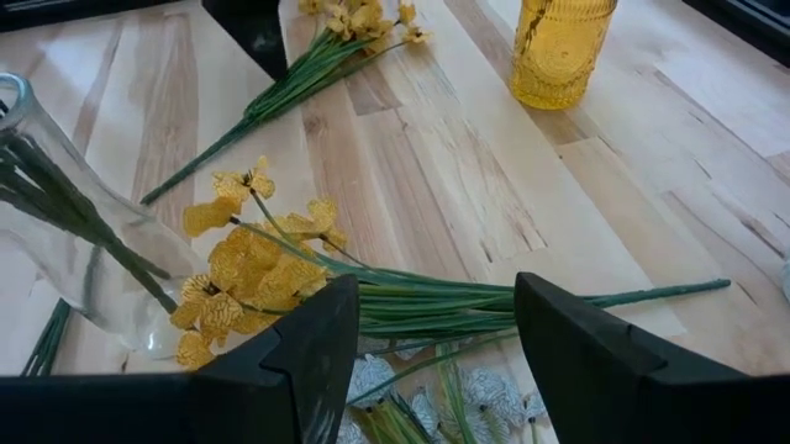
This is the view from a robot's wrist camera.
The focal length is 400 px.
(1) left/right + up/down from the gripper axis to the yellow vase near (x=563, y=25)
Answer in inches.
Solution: You'd move 4.2 in to the right and 3.5 in up.
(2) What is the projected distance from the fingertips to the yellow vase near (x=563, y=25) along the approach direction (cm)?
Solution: 21.9 cm forward.
